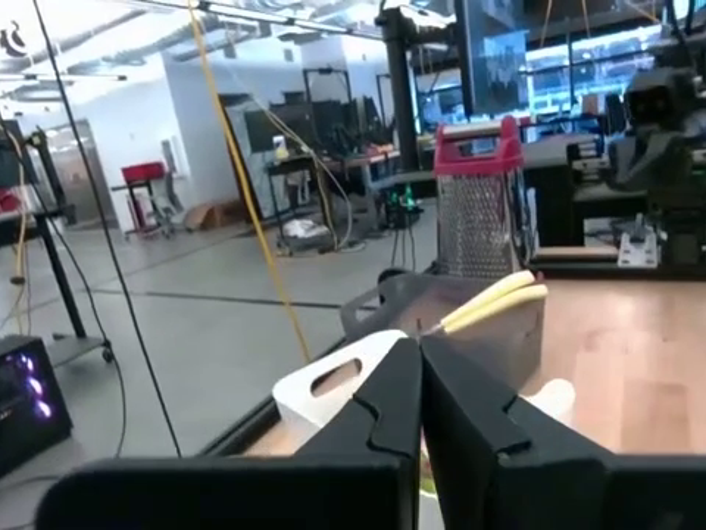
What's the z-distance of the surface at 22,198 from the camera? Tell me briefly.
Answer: Maybe 2.62 m.
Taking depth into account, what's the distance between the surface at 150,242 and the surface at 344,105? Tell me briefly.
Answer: About 2.92 m, straight-line.
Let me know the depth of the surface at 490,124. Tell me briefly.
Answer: Close to 0.64 m.
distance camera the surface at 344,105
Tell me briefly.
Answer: Somewhere near 5.27 m.
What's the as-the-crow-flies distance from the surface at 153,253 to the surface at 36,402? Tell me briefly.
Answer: Close to 3.61 m.
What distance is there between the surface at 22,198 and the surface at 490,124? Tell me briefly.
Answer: Just about 2.80 m.
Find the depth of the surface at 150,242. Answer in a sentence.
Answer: The depth is 5.99 m.
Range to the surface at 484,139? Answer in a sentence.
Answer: It's 0.65 m away.
